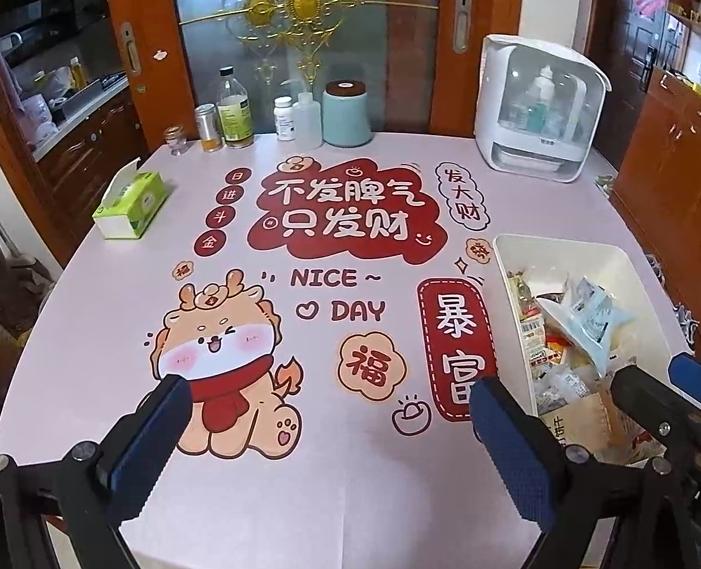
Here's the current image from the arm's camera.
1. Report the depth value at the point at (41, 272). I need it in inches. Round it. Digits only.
44
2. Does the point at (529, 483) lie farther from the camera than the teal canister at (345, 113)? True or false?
false
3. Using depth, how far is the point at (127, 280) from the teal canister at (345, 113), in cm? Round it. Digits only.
54
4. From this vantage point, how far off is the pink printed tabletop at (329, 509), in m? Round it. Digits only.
0.30
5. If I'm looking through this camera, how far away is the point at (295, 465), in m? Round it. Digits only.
0.33
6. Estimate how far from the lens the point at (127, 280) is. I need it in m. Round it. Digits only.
0.49
